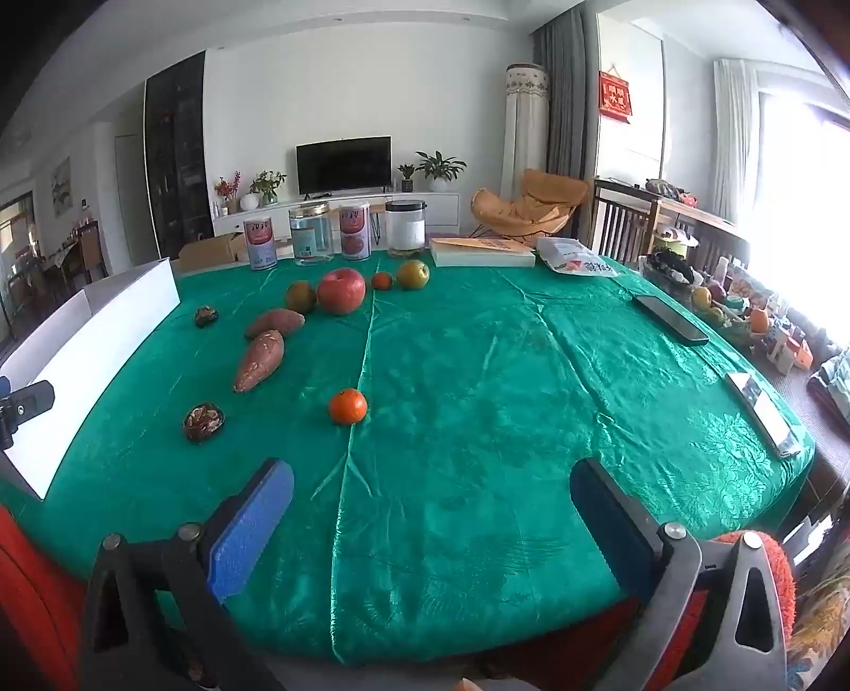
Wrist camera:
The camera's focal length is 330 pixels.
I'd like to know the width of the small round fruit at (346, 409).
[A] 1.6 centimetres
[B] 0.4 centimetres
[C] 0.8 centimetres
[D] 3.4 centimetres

D

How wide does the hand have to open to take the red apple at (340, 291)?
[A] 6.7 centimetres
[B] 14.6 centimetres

A

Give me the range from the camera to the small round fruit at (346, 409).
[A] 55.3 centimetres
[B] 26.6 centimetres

B

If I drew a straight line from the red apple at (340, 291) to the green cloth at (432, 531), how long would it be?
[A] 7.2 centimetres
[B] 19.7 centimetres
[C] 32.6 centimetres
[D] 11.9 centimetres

C

